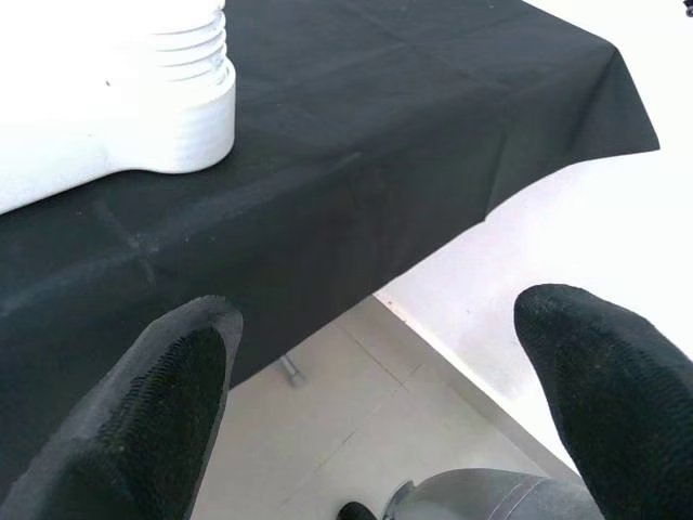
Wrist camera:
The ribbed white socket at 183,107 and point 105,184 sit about 2.2 inches from each other.
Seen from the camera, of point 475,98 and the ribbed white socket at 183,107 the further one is point 475,98.
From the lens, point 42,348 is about 7.3 inches away.
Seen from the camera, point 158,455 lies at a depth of 2.5 inches.
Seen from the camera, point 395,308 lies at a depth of 40.7 inches.
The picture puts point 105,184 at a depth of 8.6 inches.
